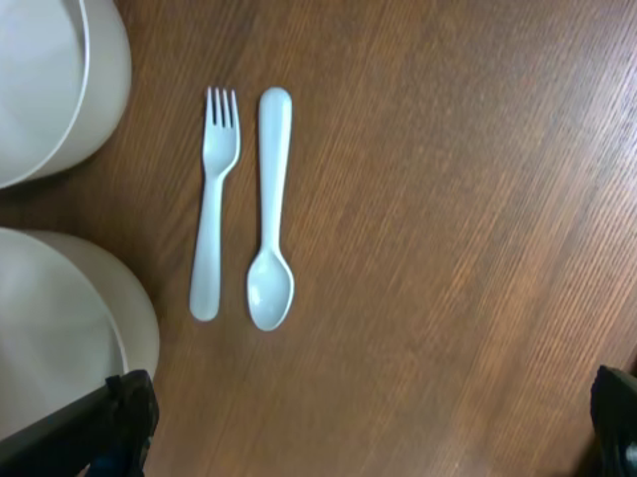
Query: What is the up/down distance the TCP must travel in the tool frame to align with the fork @ (220,153) (cm)? Just the number. Positive means down.
Result: -0.2
Query: Is the fork @ (220,153) sitting left or right of the fingertips?
Result: left
Query: Quick check: fingertips to the fork @ (220,153), along the approach axis, how far (cm)? Just the number.
Result: 21.5
